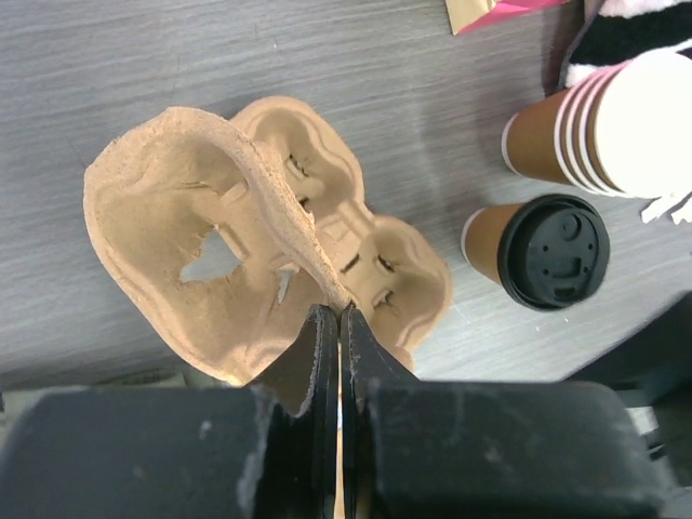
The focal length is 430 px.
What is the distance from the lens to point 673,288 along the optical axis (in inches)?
18.15

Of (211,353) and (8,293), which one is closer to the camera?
(211,353)

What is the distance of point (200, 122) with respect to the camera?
131 mm

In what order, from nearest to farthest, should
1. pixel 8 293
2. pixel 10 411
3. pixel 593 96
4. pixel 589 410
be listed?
pixel 589 410 → pixel 593 96 → pixel 10 411 → pixel 8 293

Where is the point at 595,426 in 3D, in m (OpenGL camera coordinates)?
(0.019, -0.013, -0.032)

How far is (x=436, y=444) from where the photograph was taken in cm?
3.1

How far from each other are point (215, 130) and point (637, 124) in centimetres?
26.0

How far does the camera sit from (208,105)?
326mm

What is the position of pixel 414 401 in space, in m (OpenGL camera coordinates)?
(0.005, -0.011, -0.033)

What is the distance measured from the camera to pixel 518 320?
16.70 inches

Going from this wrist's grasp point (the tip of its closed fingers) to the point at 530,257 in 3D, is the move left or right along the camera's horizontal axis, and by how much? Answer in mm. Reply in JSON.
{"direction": "right", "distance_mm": 131}

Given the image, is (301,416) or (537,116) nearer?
(301,416)

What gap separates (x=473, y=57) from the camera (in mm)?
365

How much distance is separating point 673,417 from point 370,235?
8.25 inches

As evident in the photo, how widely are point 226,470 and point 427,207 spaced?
14.39 inches

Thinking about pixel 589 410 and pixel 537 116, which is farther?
pixel 537 116

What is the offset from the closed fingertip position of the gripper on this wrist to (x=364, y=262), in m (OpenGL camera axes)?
(0.018, 0.018, -0.210)

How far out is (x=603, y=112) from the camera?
0.843ft

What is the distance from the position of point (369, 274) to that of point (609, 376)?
199mm

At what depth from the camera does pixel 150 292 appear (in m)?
0.17

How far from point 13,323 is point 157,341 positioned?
105 millimetres

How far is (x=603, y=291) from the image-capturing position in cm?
44.1

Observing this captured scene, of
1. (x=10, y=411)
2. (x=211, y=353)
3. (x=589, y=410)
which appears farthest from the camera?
(x=10, y=411)

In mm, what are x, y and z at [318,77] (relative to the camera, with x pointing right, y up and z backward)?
(-23, 148, -340)

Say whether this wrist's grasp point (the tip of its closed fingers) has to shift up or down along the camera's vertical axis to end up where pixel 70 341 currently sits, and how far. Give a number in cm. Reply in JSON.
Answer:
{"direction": "down", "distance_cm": 4.5}

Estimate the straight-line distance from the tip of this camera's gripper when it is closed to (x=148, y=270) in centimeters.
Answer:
7.8

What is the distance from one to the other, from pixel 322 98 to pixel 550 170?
0.615 ft
